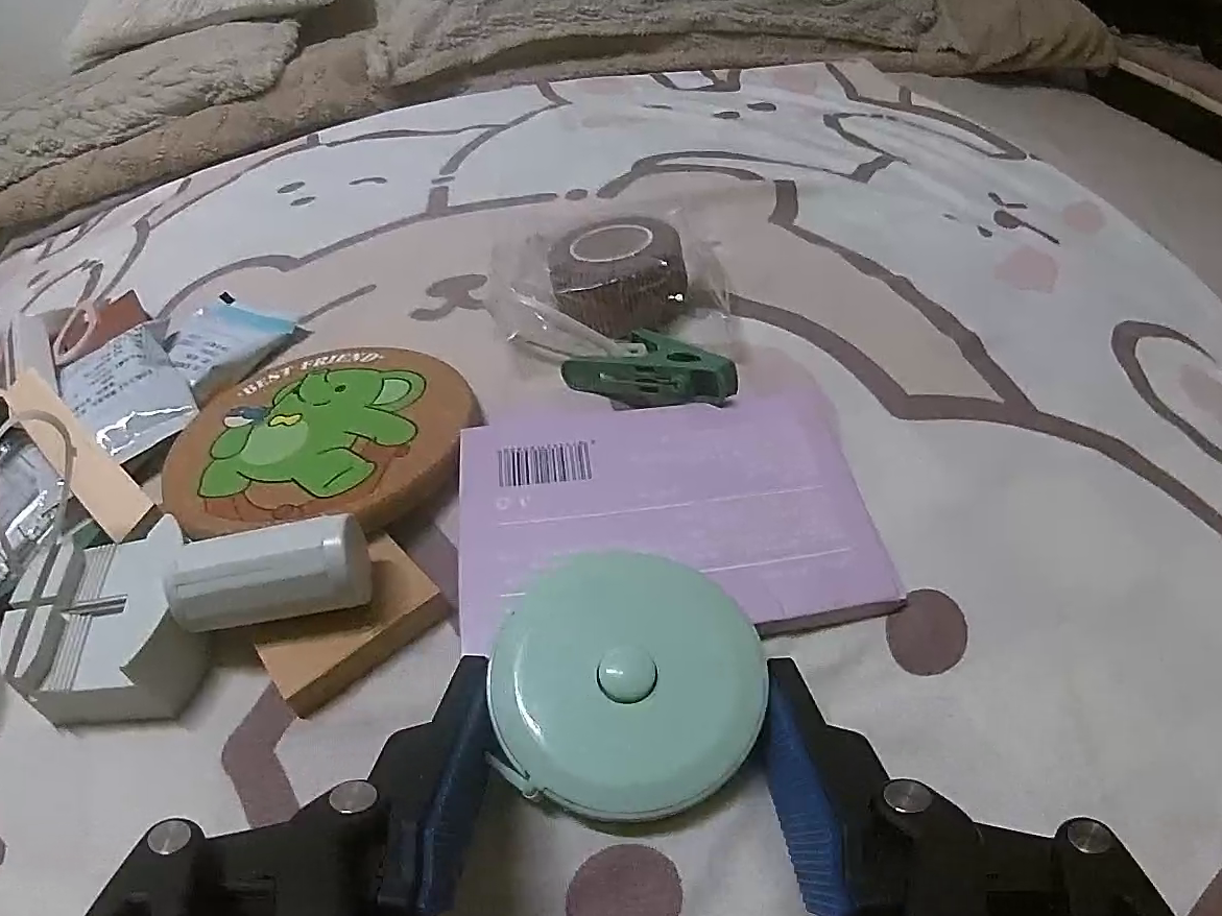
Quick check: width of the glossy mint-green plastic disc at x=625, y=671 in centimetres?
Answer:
~5cm
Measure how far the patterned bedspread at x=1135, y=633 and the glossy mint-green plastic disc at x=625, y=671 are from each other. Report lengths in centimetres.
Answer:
~12cm
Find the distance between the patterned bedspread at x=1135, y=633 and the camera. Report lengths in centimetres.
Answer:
~12cm
